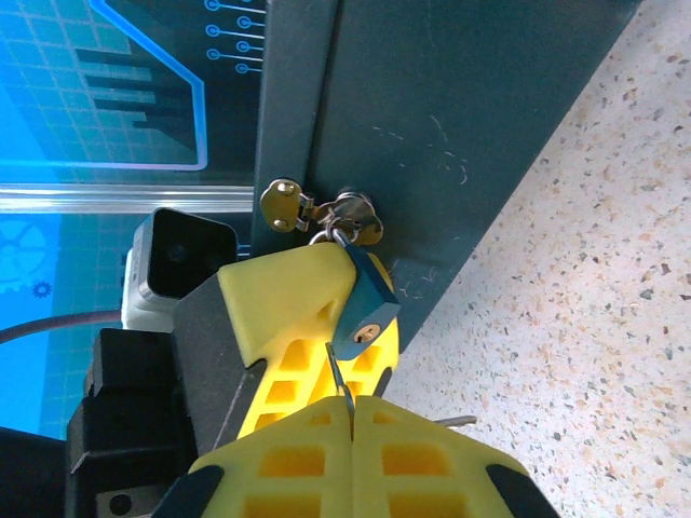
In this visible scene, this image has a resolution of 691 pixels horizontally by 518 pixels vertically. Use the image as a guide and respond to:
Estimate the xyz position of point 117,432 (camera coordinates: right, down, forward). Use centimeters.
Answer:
(-7.0, 5.1, 12.7)

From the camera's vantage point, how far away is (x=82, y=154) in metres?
0.723

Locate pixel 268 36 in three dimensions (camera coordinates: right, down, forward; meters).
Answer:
(-0.018, -0.053, 0.097)

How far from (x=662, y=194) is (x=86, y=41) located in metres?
0.648

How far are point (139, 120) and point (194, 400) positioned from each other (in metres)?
0.672

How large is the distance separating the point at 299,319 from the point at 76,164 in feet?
2.658

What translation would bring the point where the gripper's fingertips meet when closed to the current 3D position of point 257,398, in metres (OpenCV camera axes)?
(-0.025, 0.001, 0.018)

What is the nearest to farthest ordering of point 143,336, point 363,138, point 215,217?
point 363,138, point 143,336, point 215,217

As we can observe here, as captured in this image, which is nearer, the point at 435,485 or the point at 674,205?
the point at 435,485

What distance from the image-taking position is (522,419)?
18.7 cm

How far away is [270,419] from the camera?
0.383 feet

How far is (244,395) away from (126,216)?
831 mm

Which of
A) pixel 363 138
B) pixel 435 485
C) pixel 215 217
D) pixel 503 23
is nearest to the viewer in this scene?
pixel 435 485

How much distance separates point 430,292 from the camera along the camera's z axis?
161mm

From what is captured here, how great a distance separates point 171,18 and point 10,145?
380 millimetres

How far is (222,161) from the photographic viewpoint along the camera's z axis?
0.791 m

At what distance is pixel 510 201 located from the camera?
0.191m

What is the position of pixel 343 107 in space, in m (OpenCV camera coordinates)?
(-0.001, -0.040, 0.109)

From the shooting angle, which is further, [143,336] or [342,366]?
[143,336]

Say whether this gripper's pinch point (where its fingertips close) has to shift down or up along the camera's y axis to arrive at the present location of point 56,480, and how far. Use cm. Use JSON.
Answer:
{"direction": "down", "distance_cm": 3.2}

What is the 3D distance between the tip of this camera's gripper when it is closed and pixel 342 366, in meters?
0.033

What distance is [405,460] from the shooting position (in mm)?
73

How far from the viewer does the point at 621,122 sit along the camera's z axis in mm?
137

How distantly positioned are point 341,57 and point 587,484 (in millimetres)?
167

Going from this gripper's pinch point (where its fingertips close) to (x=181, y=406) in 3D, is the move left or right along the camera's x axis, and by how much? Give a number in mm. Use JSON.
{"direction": "left", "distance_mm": 57}

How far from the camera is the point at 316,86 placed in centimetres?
10.5

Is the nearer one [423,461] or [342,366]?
[423,461]
